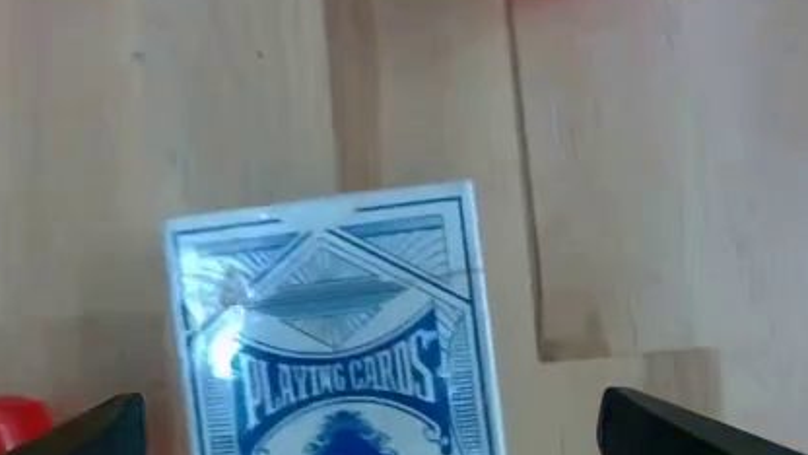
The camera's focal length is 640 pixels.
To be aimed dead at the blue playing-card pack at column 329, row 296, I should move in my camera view up.
